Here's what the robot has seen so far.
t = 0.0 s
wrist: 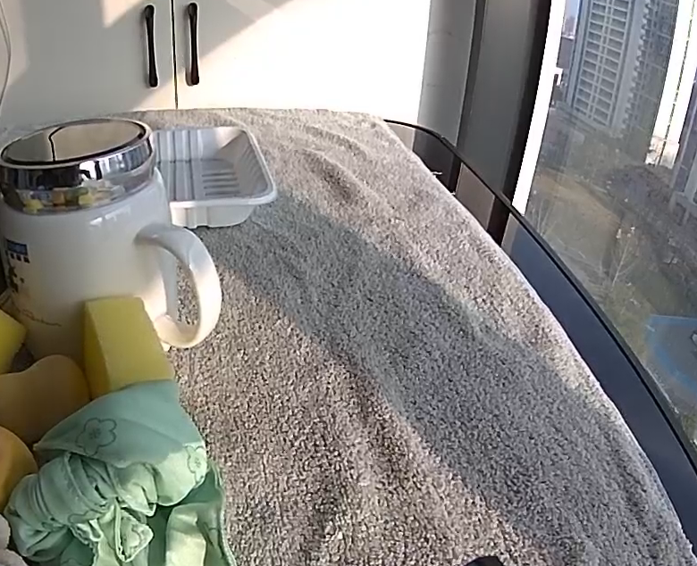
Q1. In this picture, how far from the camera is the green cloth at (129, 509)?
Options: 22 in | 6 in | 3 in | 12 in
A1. 6 in

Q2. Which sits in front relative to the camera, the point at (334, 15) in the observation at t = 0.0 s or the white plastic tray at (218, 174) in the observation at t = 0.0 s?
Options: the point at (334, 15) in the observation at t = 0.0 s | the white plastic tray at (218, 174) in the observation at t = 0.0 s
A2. the white plastic tray at (218, 174) in the observation at t = 0.0 s

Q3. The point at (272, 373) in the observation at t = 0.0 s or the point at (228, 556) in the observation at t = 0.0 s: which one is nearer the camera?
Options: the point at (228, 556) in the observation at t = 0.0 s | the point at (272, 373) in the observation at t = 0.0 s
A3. the point at (228, 556) in the observation at t = 0.0 s

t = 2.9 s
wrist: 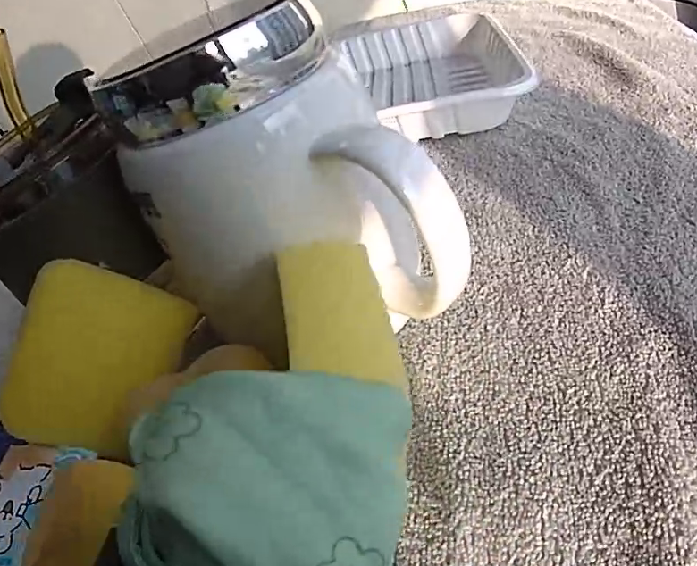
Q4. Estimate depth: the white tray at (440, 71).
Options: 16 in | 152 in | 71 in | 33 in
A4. 16 in

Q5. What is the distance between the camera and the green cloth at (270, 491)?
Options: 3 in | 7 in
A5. 3 in

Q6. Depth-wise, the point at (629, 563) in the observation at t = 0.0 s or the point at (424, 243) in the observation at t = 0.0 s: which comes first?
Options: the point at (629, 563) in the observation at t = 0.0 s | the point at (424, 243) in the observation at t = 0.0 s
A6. the point at (629, 563) in the observation at t = 0.0 s

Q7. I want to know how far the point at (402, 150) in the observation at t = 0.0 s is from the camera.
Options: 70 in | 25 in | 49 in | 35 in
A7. 25 in

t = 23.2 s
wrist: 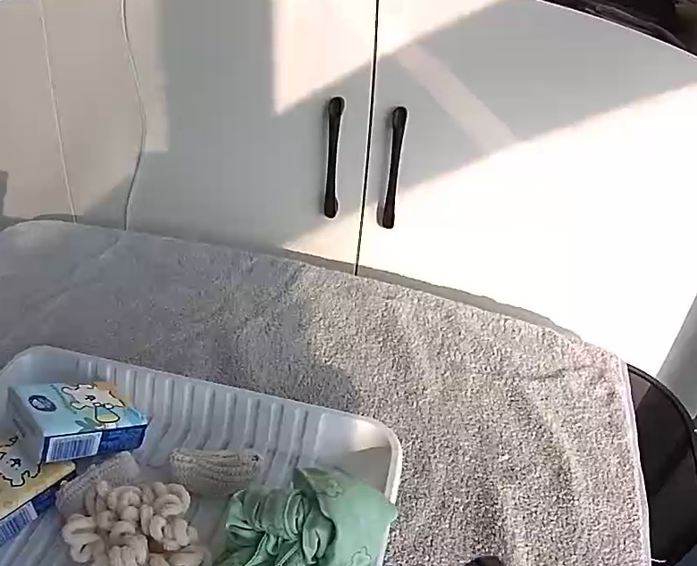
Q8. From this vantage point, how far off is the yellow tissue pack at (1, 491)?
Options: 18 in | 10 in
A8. 10 in

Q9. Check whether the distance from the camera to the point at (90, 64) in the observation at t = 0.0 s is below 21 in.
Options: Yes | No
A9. No

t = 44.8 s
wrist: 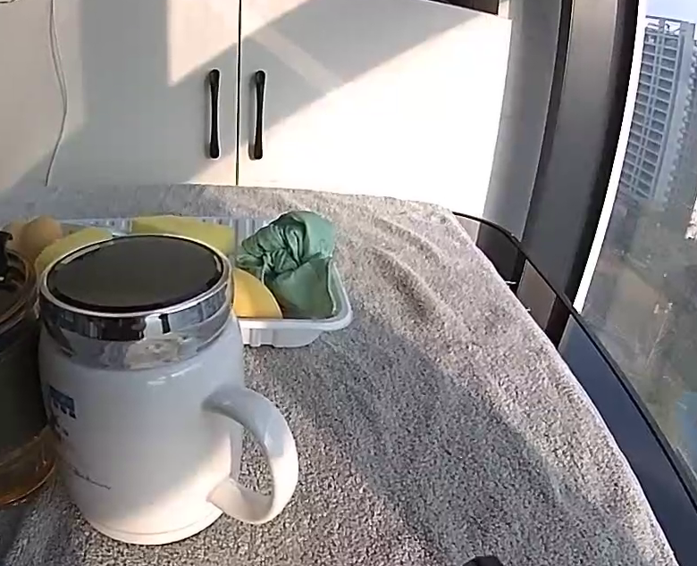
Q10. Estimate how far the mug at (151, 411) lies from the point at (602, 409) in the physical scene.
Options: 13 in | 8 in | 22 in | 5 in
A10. 13 in

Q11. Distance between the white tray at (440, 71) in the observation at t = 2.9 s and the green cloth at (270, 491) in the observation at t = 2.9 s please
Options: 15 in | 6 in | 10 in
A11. 15 in

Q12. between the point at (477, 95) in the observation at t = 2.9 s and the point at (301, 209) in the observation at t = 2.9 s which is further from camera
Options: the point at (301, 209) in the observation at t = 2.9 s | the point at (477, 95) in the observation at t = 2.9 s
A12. the point at (477, 95) in the observation at t = 2.9 s

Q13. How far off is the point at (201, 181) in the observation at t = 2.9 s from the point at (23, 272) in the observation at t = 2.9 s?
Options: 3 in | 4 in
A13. 4 in

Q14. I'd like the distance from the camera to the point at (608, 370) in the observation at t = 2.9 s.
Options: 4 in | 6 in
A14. 6 in

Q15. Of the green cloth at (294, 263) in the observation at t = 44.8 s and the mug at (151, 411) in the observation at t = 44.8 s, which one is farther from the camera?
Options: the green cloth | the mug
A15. the green cloth

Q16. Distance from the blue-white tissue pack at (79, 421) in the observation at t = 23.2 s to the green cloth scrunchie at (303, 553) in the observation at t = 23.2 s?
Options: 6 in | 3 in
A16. 6 in

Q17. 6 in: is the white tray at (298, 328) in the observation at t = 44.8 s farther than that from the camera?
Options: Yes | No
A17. Yes

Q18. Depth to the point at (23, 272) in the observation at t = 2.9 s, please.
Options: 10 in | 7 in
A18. 7 in

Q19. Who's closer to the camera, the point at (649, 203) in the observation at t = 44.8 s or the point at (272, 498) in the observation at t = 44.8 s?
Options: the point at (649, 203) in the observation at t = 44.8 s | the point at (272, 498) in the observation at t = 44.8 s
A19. the point at (272, 498) in the observation at t = 44.8 s

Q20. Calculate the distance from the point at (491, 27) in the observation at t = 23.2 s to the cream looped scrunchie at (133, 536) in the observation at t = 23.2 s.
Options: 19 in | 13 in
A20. 19 in

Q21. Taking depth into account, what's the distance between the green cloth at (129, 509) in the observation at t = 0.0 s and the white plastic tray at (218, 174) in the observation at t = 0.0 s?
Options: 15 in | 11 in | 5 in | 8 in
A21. 15 in

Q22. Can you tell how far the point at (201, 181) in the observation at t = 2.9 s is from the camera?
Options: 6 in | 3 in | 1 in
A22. 6 in

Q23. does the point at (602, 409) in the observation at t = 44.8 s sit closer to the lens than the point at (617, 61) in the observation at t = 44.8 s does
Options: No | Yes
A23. Yes

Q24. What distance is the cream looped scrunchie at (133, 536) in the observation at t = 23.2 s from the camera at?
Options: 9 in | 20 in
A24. 9 in

